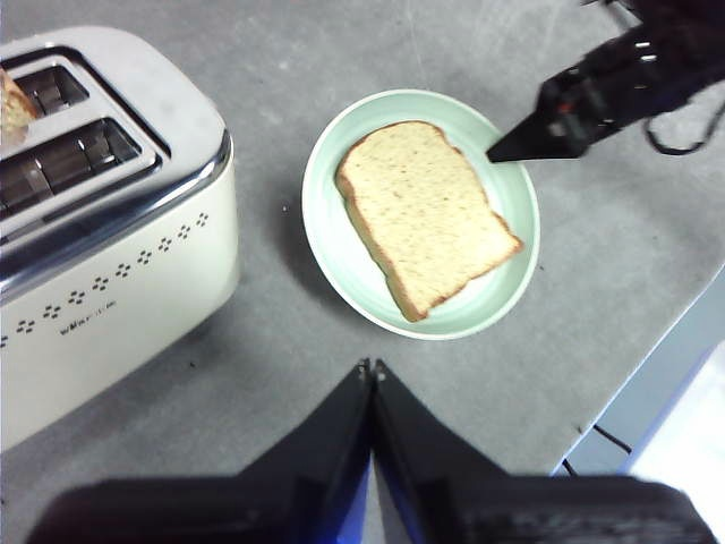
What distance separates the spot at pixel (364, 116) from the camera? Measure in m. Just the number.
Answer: 0.444
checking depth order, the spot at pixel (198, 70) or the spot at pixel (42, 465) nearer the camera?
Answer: spot at pixel (42, 465)
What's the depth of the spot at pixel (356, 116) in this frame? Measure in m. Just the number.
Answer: 0.438
